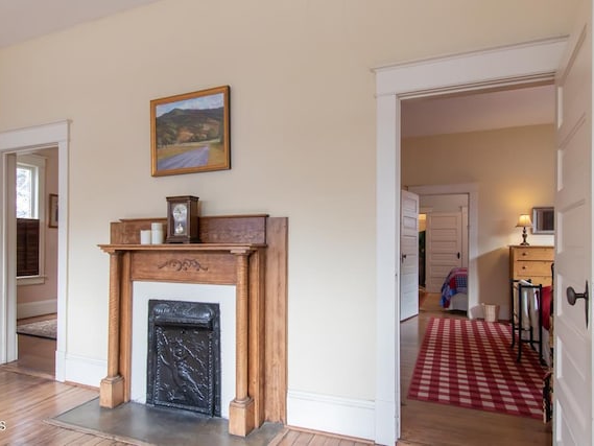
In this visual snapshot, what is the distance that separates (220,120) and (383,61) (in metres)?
1.14

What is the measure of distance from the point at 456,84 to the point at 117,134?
8.21 ft

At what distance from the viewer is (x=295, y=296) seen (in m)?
2.52

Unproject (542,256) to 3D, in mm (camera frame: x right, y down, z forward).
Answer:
(3400, 464, 5497)

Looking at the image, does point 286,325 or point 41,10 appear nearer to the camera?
point 286,325

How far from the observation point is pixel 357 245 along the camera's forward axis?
2377mm

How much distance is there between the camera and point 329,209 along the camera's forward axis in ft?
8.00

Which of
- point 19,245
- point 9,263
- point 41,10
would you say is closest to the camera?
point 41,10

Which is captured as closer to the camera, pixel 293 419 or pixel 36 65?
pixel 293 419

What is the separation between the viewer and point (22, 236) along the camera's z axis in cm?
562

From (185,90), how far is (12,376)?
9.60ft

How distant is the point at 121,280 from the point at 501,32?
290 cm

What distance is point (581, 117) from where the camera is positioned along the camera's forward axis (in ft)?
4.84

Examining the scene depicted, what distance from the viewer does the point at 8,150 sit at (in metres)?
3.56

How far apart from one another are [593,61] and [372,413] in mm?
2010

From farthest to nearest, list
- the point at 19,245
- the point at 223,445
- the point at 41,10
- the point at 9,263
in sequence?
the point at 19,245
the point at 9,263
the point at 41,10
the point at 223,445

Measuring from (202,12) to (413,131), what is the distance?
14.1 ft

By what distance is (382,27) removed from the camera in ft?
7.73

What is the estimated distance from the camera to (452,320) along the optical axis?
19.6 ft

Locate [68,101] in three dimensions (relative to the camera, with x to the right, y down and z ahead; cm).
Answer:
(-198, -105, 328)

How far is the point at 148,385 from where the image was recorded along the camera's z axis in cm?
271

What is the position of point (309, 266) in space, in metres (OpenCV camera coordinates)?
(0.08, 0.28, 2.49)

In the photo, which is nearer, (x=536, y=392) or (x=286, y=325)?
(x=286, y=325)
